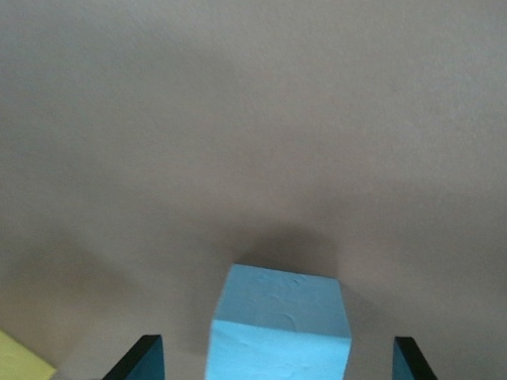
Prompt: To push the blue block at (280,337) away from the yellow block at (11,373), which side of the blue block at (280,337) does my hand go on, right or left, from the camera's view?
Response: left

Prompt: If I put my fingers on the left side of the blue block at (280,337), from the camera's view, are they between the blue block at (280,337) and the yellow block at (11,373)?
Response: yes

